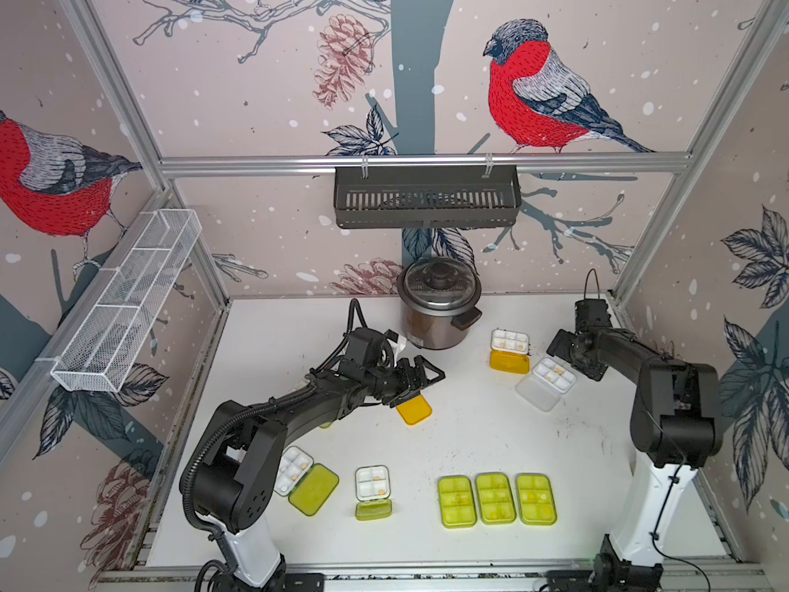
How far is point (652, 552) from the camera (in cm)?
63.1
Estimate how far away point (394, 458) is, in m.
0.920
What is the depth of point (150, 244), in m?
0.896
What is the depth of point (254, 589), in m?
0.627
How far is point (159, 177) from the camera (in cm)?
95.1
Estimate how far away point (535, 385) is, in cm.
103.8
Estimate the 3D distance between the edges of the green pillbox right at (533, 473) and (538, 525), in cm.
10.0
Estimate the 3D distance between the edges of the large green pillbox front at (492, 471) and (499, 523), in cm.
9.9
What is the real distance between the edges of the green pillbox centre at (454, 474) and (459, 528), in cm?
10.2
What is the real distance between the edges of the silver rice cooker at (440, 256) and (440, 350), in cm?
24.9
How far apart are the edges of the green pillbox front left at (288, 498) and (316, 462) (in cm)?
8.7
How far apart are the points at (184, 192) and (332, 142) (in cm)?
39.2
